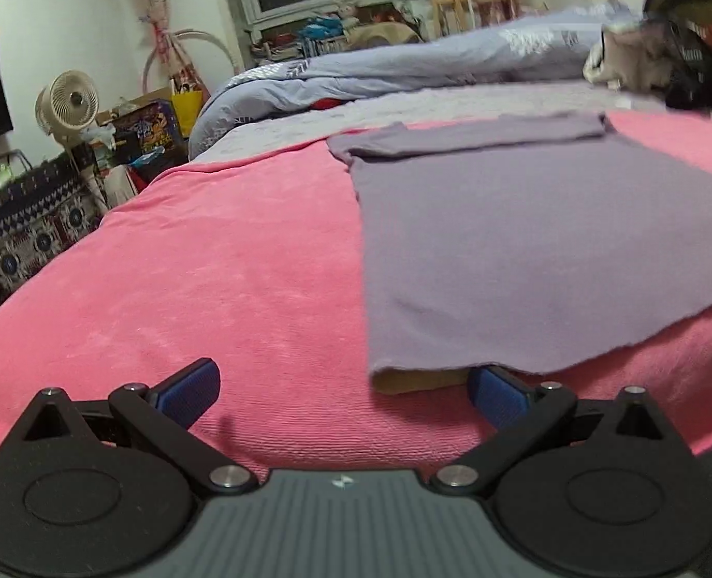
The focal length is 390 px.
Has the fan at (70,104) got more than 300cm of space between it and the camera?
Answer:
No
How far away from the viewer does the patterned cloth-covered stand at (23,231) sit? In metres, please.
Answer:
0.954m
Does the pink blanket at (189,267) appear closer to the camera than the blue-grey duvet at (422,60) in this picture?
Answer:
Yes
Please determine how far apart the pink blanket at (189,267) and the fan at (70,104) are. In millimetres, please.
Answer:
1374mm
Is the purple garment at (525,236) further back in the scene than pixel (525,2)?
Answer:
No
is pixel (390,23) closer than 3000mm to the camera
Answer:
Yes
